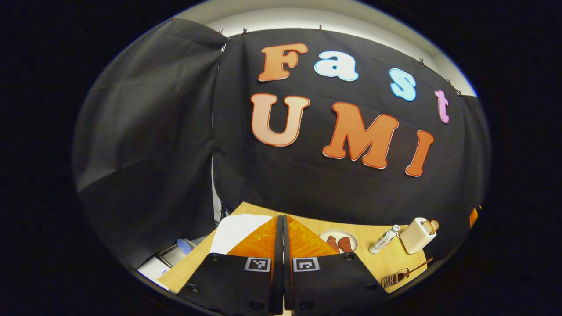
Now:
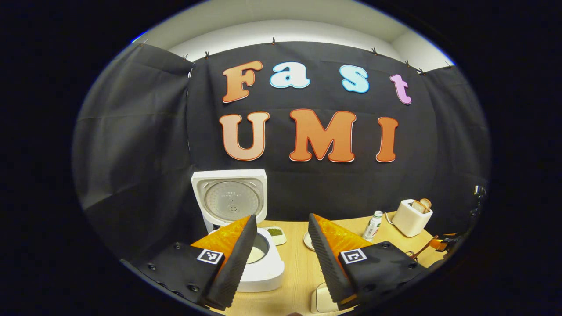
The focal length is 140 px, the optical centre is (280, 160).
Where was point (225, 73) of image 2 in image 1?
[264, 50]
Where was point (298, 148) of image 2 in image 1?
[334, 143]
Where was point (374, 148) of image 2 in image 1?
[406, 159]
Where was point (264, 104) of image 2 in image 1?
[304, 90]
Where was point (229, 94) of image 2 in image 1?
[266, 72]
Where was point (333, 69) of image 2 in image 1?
[382, 69]
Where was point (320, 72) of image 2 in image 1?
[370, 69]
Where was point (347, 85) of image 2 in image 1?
[395, 89]
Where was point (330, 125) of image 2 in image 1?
[372, 127]
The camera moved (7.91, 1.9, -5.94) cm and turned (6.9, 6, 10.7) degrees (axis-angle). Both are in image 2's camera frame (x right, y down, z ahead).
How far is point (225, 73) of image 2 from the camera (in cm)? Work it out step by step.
Same point in image 1: (264, 50)
Lens distortion: too large to triangulate
Depth by eye ≈ 71.1 cm
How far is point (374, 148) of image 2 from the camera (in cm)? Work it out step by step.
Same point in image 1: (406, 159)
Lens distortion: too large to triangulate
Depth by eye ≈ 62.0 cm
